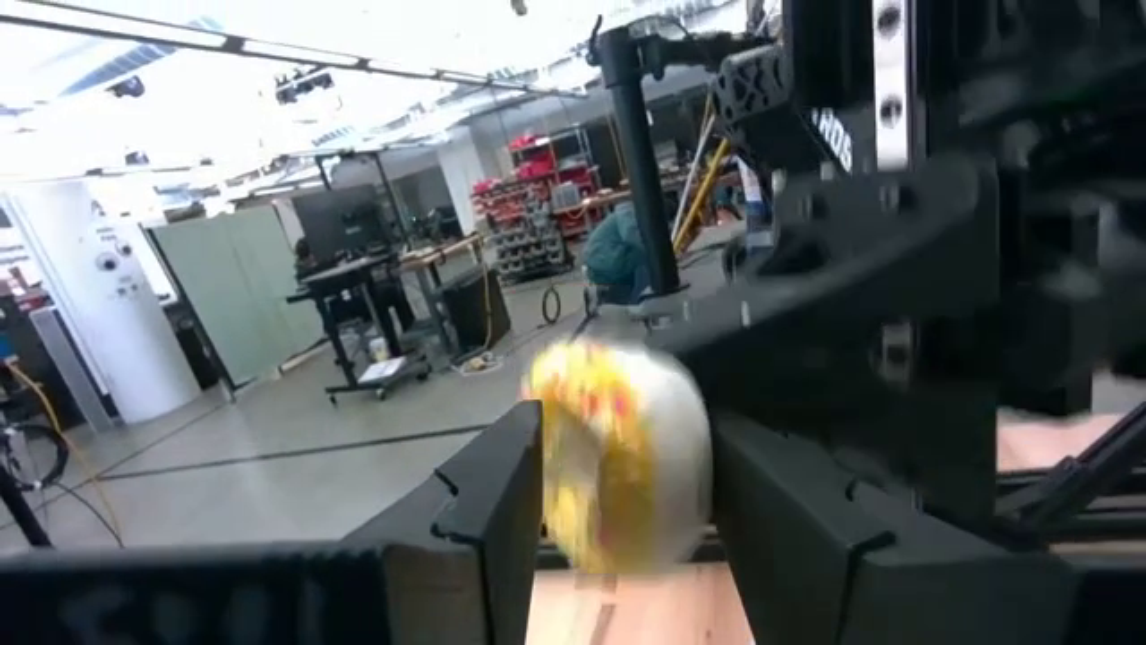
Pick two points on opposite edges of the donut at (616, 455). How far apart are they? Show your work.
Real span ≈ 4.0 cm
Edge pixels: (606, 341), (641, 570)
Span in the image = sqrt((641 - 606)^2 + (570 - 341)^2) = 232 px
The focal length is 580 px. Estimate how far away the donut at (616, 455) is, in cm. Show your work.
Depth = focal length * real span / span in the image = 580 * 4.0 / 232 = 10.0 cm
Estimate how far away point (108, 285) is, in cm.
478.1
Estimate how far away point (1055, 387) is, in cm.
12.3
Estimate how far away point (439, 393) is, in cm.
403.5
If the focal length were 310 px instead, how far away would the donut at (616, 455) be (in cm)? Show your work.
Depth = focal length * real span / span in the image = 310 * 4.0 / 232 = 5.3 cm
